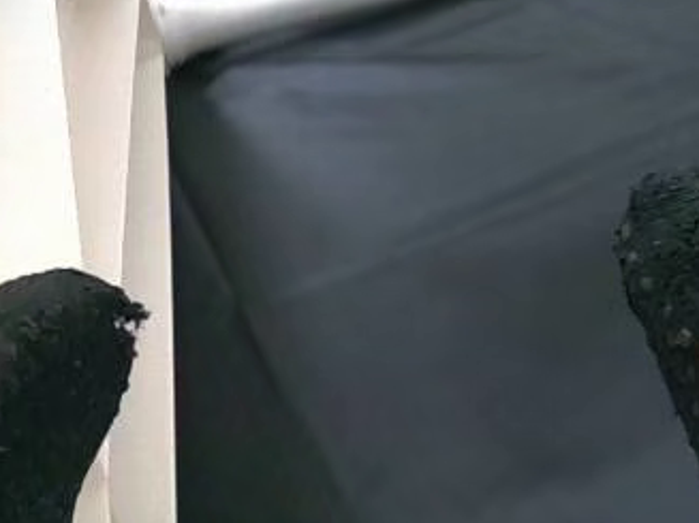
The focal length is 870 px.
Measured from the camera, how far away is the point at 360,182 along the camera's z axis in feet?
1.314

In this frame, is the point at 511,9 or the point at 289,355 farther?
the point at 511,9

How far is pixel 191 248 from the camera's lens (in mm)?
382

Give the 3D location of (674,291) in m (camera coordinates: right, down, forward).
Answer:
(0.032, 0.003, 0.088)

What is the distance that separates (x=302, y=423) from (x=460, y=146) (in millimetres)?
182

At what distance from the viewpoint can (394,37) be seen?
545 millimetres

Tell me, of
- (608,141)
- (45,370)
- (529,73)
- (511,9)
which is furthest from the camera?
(511,9)

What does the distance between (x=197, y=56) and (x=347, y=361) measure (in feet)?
1.180

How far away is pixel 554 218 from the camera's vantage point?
0.341 m

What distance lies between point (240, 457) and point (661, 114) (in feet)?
0.824

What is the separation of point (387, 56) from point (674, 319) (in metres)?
0.450

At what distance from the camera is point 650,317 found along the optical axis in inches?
3.71

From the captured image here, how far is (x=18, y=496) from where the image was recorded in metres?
0.074

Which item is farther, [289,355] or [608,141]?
[608,141]

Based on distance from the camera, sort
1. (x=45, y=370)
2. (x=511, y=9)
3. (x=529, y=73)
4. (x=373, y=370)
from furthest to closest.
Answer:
(x=511, y=9) > (x=529, y=73) > (x=373, y=370) > (x=45, y=370)

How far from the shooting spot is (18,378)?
0.075 m

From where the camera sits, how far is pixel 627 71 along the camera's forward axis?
0.437 metres

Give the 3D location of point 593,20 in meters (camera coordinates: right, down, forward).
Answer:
(0.140, -0.141, 0.501)

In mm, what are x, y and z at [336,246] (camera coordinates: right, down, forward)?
(-6, -7, 359)

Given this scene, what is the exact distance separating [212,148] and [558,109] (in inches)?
7.07

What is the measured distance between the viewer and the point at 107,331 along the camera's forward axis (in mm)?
96

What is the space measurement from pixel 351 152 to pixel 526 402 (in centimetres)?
19.8

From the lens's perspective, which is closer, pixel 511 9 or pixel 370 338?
pixel 370 338
